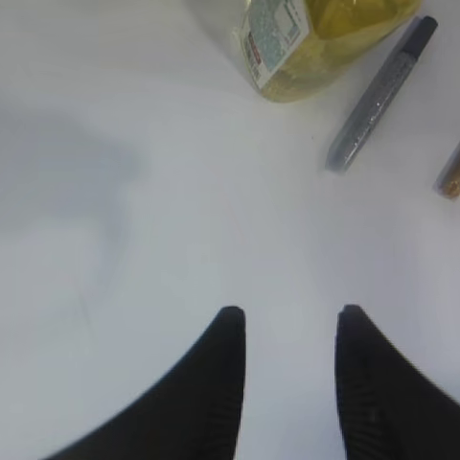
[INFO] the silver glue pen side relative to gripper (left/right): right
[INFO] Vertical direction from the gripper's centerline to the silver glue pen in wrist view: up
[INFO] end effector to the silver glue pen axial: 24.4 cm
